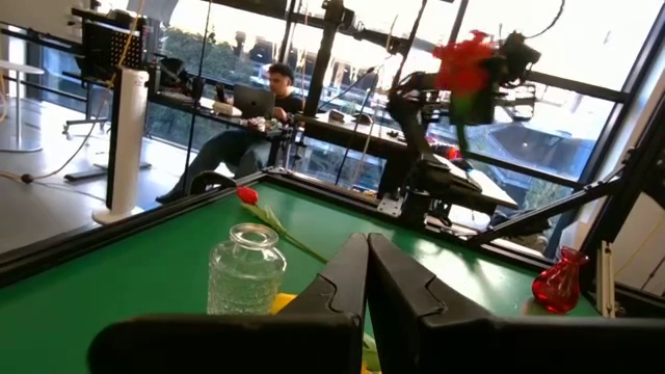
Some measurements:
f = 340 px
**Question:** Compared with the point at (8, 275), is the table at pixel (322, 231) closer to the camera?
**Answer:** No

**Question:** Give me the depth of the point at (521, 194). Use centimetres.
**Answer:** Looks like 333.4cm.

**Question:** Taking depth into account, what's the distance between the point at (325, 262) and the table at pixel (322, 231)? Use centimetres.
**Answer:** ~11.7cm

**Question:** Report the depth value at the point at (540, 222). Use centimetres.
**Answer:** Somewhere near 72.8cm.

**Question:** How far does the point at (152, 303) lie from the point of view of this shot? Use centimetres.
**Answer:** Maybe 34.7cm.

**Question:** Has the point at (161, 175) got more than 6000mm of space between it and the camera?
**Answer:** No

